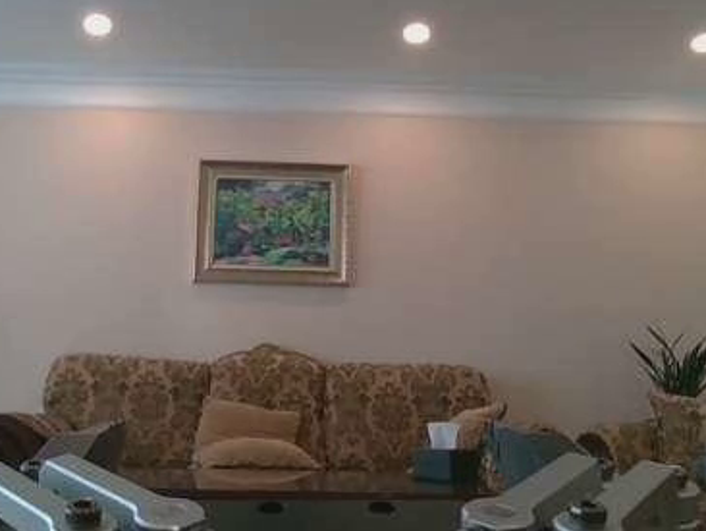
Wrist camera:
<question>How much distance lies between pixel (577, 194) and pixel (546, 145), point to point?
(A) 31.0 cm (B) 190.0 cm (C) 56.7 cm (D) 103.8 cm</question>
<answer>A</answer>
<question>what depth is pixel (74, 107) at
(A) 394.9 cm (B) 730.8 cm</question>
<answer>A</answer>
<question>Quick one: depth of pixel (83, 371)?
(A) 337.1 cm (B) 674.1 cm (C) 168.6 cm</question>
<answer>A</answer>
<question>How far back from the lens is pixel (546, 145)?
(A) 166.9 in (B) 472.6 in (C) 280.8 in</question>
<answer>A</answer>
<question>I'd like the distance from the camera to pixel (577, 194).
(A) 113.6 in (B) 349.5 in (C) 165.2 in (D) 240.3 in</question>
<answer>C</answer>
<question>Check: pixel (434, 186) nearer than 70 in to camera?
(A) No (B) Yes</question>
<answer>A</answer>
